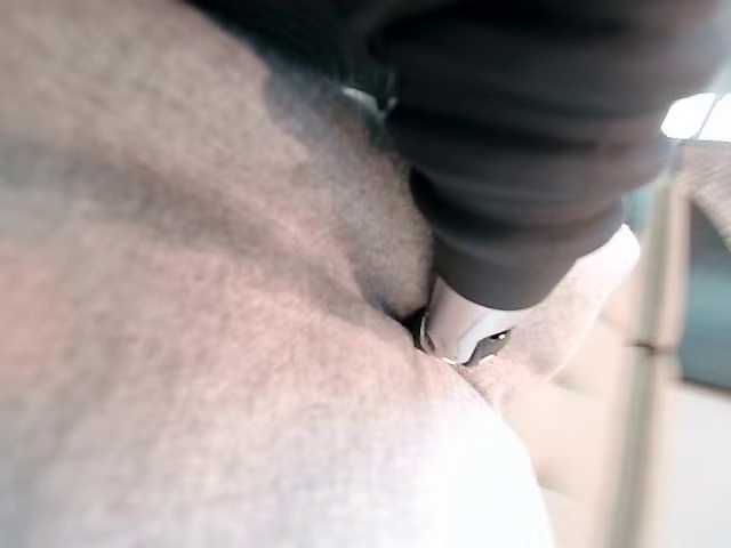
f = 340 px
Query: Using depth, how far is point (142, 491) from point (432, 55)?
[a] 2.5 in
[b] 5.4 in
[c] 11.4 in
[d] 24.1 in
Result: [a]
Query: Tell me the distance between the camera and point (551, 26).
[a] 0.7 in
[b] 1.5 in
Result: [b]
Query: Compare the depth of point (142, 491) and point (280, 190). Which is farther?
[a] point (280, 190)
[b] point (142, 491)
Result: [a]
